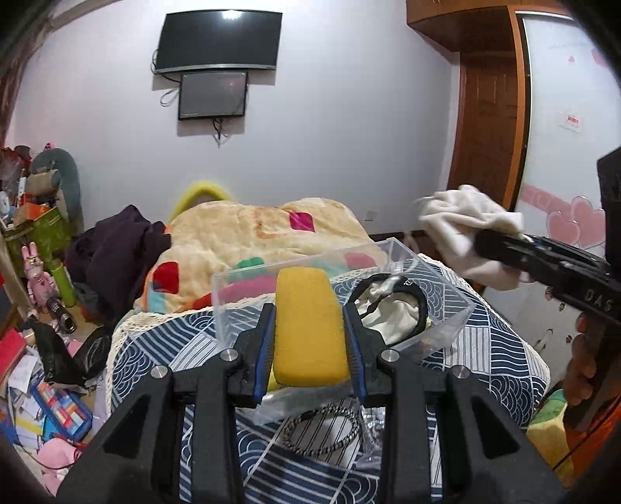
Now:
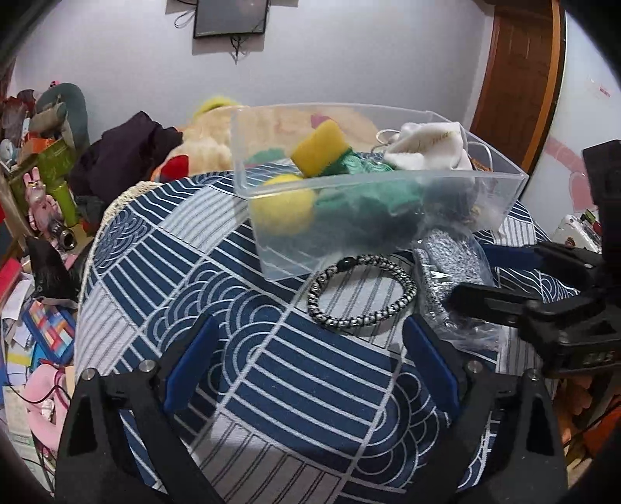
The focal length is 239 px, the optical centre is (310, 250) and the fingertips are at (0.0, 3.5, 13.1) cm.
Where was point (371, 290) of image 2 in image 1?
[328, 427]
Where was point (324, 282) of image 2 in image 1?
[294, 425]
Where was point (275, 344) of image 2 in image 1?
[263, 464]
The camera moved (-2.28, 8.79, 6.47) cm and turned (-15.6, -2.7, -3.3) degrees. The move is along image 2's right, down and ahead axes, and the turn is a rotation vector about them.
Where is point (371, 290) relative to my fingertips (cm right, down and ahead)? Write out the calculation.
Match in image 1: (328, 427)
Lens distortion: too large to triangulate
Depth by eye ≈ 15.3 cm
Right of the camera = (x - centre x) × depth / focal length = (371 - 310) × 15.3 / 239 = 3.9 cm
Down from the camera = (y - centre y) × depth / focal length = (290 - 250) × 15.3 / 239 = 2.6 cm
Offset = (right, down, depth) - fingertips = (3.9, 2.6, 15.3) - (0.0, 3.5, 13.1) = (3.9, -0.9, 2.2) cm
Is that point where the fingertips would close? no
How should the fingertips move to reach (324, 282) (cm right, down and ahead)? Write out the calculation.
Match in image 1: (294, 425)
Lens distortion: too large to triangulate
Depth by eye ≈ 15.2 cm
Right of the camera = (x - centre x) × depth / focal length = (324 - 310) × 15.2 / 239 = 0.9 cm
Down from the camera = (y - centre y) × depth / focal length = (282 - 250) × 15.2 / 239 = 2.0 cm
Offset = (right, down, depth) - fingertips = (0.9, 2.0, 15.2) - (0.0, 3.5, 13.1) = (0.9, -1.5, 2.1) cm
Is that point where the fingertips would close? no
